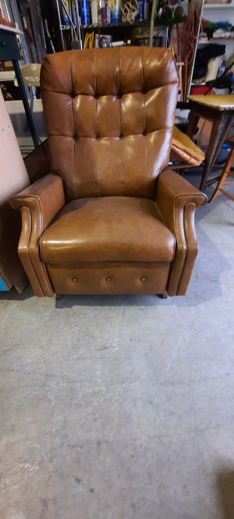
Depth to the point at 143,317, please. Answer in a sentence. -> Relative to the camera, the point at 143,317 sits at a depth of 1.26 metres.
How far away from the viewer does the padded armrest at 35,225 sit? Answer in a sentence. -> The padded armrest at 35,225 is at a depth of 1.12 metres.
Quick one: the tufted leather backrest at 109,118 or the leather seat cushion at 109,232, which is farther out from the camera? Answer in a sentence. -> Given the leather seat cushion at 109,232 and the tufted leather backrest at 109,118, the farther one from the lens is the tufted leather backrest.
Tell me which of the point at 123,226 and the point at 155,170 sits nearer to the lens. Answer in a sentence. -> Measured from the camera, the closer of the point at 123,226 and the point at 155,170 is the point at 123,226.
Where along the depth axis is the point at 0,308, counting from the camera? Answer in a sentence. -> The point at 0,308 has a depth from the camera of 1.34 metres.
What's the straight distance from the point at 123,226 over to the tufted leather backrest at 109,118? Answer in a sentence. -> The vector from the point at 123,226 to the tufted leather backrest at 109,118 has a length of 0.58 metres.
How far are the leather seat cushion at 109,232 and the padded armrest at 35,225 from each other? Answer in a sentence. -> The leather seat cushion at 109,232 and the padded armrest at 35,225 sit about 0.30 metres from each other.
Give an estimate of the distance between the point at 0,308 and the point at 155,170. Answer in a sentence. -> The Euclidean distance from the point at 0,308 to the point at 155,170 measures 0.99 metres.
